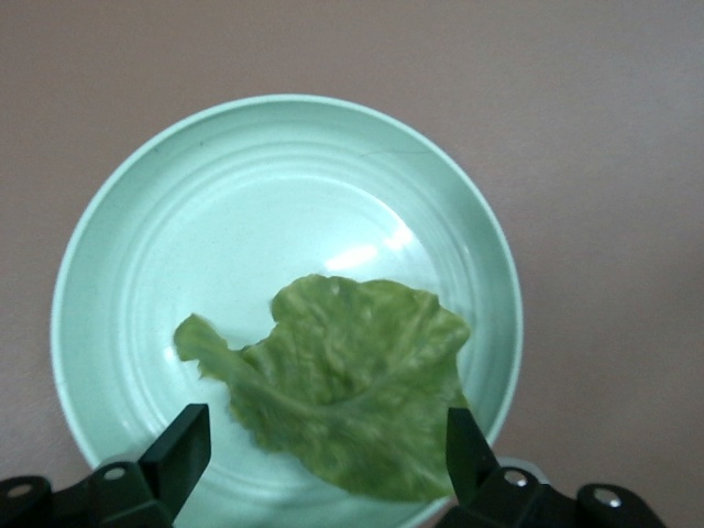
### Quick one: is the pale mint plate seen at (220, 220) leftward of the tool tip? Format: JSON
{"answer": true}

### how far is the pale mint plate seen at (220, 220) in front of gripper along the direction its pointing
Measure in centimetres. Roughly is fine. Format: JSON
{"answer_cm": 4}

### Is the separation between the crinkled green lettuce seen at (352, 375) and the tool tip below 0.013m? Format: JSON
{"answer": false}

